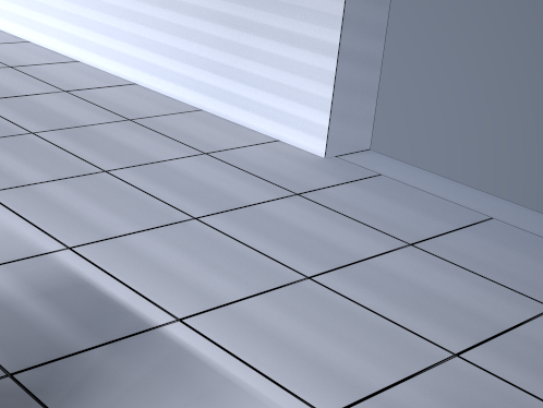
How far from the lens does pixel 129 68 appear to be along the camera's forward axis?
584 cm

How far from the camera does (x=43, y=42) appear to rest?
254 inches

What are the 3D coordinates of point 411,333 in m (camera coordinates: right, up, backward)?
(0.44, -0.40, -3.24)

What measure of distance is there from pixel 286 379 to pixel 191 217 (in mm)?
1171

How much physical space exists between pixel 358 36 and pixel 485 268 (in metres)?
1.46

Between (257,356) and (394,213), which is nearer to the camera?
(257,356)

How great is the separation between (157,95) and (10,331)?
9.55ft

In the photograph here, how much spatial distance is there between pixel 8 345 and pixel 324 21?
8.24ft

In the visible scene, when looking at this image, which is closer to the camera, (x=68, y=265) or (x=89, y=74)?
(x=68, y=265)

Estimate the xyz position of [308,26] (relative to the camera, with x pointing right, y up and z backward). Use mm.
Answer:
(189, 879, -4787)

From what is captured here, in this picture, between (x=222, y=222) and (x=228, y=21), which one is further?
(x=228, y=21)

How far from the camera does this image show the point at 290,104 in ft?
16.3

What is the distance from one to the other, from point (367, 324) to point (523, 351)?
483mm

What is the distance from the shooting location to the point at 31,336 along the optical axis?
9.42 ft

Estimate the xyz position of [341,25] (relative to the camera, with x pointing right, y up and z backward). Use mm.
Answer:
(346, 856, -4639)

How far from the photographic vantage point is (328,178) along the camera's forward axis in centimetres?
458

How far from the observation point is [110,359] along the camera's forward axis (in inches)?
111

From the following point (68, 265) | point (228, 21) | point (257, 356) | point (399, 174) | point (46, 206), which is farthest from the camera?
point (228, 21)

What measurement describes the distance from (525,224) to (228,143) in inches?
57.5

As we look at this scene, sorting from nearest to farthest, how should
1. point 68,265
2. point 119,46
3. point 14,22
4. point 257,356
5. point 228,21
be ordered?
point 257,356
point 68,265
point 228,21
point 119,46
point 14,22

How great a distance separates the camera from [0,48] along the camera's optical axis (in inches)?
247

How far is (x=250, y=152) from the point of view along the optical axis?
15.8ft

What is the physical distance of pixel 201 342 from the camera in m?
2.99
